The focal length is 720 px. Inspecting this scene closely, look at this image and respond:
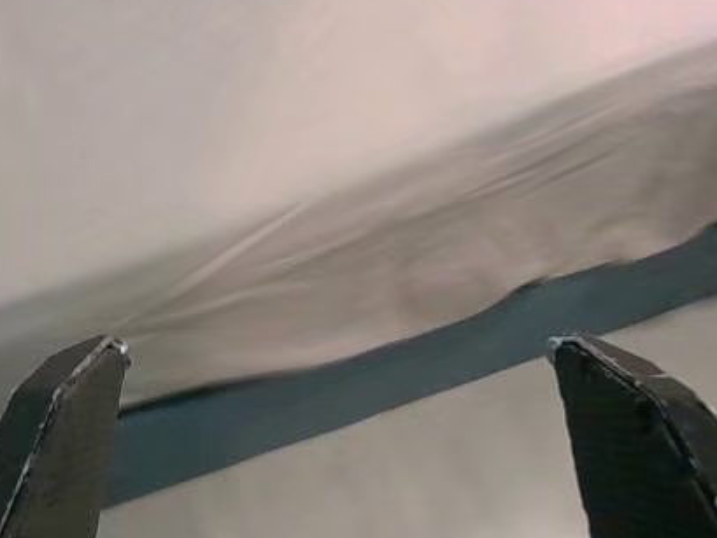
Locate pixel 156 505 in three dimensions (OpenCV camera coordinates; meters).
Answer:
(-0.246, 0.291, 0.866)

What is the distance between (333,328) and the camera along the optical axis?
2.300ft

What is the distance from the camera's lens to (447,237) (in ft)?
2.16

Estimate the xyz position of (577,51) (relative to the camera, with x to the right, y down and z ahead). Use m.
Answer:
(0.185, -0.184, 0.646)

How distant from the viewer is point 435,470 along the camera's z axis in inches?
35.36

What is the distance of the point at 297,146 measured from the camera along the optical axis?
2.001 ft

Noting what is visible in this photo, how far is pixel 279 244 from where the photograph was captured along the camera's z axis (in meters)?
0.59

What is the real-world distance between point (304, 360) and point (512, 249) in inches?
8.88

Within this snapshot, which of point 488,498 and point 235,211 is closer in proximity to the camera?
point 235,211

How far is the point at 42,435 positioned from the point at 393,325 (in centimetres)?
65.7

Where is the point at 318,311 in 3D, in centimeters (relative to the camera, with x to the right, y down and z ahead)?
(-3.8, 4.0, 67.1)

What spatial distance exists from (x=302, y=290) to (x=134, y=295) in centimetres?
14.6

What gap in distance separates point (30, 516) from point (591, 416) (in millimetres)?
74

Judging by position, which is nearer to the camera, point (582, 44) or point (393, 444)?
point (582, 44)

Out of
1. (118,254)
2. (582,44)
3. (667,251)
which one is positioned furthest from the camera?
(667,251)

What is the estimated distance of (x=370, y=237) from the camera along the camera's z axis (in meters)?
0.62

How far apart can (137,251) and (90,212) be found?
5.9cm

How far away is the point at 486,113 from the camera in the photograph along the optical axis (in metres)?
0.62

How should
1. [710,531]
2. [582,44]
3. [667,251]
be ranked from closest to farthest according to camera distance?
[710,531]
[582,44]
[667,251]

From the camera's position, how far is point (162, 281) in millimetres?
582

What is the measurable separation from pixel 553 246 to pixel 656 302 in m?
0.33

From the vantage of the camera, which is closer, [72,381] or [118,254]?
[72,381]

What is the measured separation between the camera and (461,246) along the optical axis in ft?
2.21
